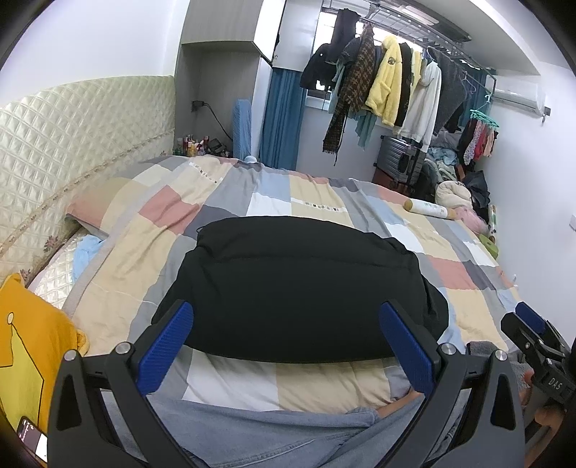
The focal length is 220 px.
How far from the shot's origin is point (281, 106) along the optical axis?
6.428 feet

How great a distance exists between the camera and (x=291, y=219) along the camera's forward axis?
44.7cm

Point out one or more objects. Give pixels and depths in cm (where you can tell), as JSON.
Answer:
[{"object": "phone", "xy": [32, 435]}, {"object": "black garment", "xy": [298, 285], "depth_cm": 30.2}, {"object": "quilted headboard", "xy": [71, 136]}, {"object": "cream bolster", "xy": [428, 209], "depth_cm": 100.5}, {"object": "suitcase", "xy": [399, 159], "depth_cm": 187.9}, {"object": "yellow garment", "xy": [25, 346]}]

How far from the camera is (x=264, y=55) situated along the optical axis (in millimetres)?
1194

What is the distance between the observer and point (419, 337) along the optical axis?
7.1 centimetres

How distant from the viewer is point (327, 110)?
2.045m

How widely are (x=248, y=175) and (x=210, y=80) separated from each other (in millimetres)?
947

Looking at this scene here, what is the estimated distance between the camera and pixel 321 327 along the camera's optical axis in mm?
284

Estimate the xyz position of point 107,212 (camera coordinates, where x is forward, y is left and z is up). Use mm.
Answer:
(515, 547, 77)

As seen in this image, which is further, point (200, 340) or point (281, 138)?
point (281, 138)

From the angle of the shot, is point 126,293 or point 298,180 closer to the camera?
point 126,293

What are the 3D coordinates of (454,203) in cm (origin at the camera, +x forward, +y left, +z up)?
(159.8, -157.6, 31.4)

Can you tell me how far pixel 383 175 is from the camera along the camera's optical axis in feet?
7.286

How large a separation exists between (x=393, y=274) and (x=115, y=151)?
3.338 feet

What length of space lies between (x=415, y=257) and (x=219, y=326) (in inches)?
17.29

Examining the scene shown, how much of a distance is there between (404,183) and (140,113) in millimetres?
2204

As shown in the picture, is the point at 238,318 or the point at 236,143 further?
the point at 236,143

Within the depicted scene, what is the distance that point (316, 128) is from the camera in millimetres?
2194
